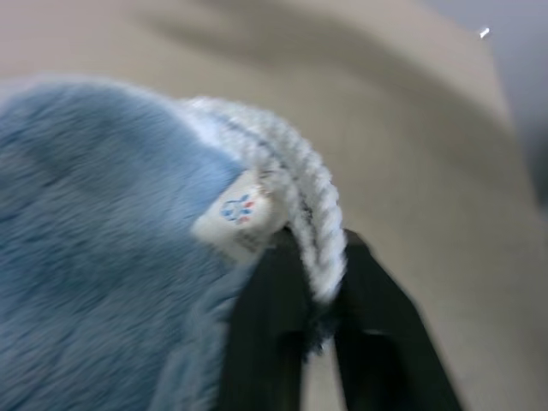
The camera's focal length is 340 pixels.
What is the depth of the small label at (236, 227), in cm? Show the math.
Real size: about 2.4 cm
Edge pixels: (216, 249), (269, 194)
Size in pixels = sqrt((269 - 216)^2 + (249 - 194)^2) = 76 px
Distance from the camera = focal length * real size / size in pixels = 340 * 2.4 / 76 = 10.7 cm
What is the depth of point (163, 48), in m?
0.185
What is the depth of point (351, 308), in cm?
6.3
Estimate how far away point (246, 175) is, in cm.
10.9
